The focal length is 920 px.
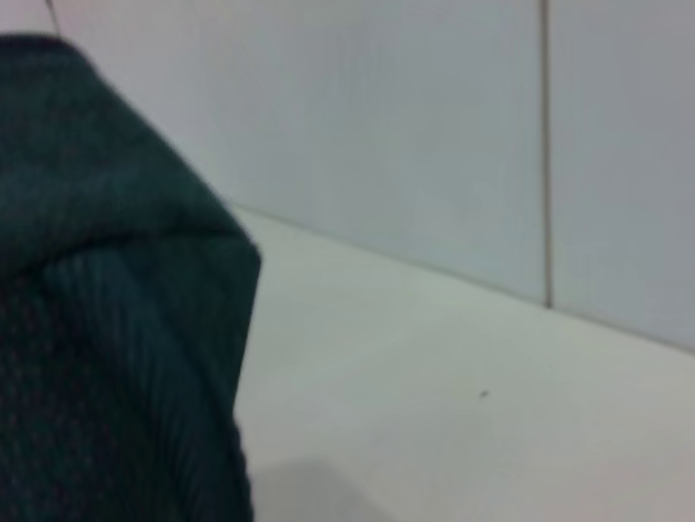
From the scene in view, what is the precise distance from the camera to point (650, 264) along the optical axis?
37.5 cm

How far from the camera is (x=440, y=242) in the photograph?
458mm

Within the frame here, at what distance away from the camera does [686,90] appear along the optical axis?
33.1 centimetres

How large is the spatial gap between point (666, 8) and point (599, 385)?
0.481 feet

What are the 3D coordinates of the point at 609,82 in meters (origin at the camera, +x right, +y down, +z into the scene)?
(0.100, -0.068, 0.352)

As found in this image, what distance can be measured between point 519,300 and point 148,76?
0.270m

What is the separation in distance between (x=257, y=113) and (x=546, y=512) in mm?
286

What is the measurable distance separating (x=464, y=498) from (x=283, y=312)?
16.4 cm

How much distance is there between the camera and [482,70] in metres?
0.390

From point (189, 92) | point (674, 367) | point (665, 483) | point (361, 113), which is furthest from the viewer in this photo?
point (189, 92)

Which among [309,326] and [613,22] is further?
[309,326]

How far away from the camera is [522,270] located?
42.7 cm

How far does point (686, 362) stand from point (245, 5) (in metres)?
0.275

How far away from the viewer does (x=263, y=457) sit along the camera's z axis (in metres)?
0.356

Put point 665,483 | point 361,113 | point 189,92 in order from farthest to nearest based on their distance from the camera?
point 189,92
point 361,113
point 665,483

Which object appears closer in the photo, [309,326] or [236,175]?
[309,326]

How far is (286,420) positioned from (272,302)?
10.2cm

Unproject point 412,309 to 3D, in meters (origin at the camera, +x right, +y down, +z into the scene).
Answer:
(0.031, 0.023, 0.442)

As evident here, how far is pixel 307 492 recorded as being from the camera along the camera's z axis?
33.4 cm

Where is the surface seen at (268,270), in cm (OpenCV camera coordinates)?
(-4.2, 0.5, 49.6)

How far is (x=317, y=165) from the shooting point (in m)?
0.497

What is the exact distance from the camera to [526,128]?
1.274 ft
